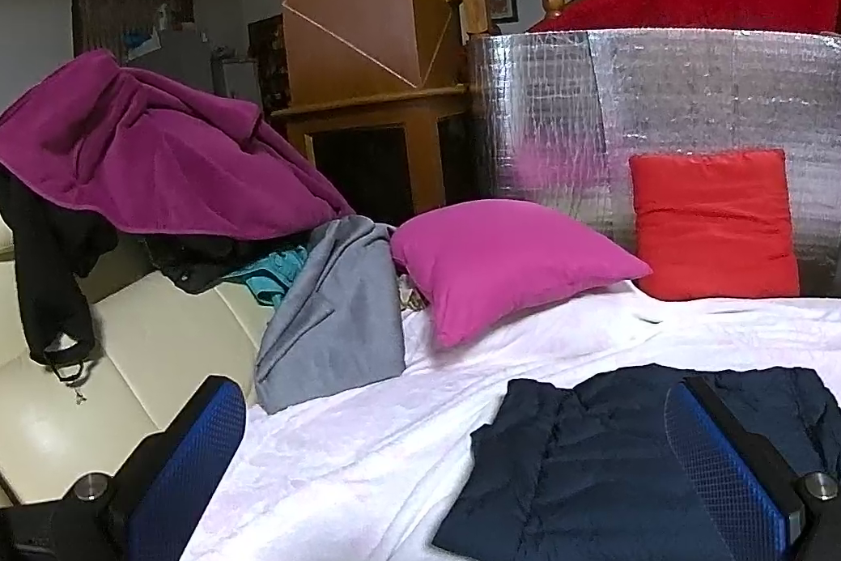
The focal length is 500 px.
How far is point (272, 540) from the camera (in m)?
0.47
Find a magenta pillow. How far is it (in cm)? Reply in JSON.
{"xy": [509, 265], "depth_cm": 81.5}
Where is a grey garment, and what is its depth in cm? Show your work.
Location: (339, 321)
Endpoints: (269, 319), (401, 307)
Apparent span = sqrt((401 - 269)^2 + (319 - 307)^2) = 133 px
Physical span ≈ 23.8 cm
Distance = focal length * physical span / apparent span = 500 * 23.8 / 133 = 89.5 cm
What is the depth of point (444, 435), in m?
0.64
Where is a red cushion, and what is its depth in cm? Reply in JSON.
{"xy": [715, 224], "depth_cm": 101.7}
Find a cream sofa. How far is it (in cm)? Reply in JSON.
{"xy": [48, 410], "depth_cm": 46.0}
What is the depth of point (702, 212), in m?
1.05
